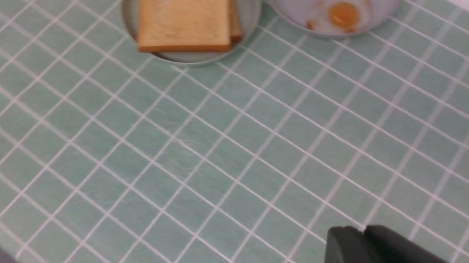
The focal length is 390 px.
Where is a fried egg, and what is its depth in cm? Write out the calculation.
Position in the image: (338, 16)
Edges: (308, 17), (371, 17)
Apparent size = 371 − 308 = 63 px
Actual size ≈ 8.4 cm
Distance = focal length × actual size ÷ apparent size = 390 × 8.4 ÷ 63 = 52.0 cm
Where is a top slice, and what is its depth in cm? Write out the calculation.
Position in the image: (185, 25)
Edges: (140, 26), (230, 26)
Apparent size = 230 − 140 = 90 px
Actual size ≈ 11.9 cm
Distance = focal length × actual size ÷ apparent size = 390 × 11.9 ÷ 90 = 51.6 cm
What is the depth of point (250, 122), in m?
0.495
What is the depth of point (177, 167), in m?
0.475
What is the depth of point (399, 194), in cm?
45.7
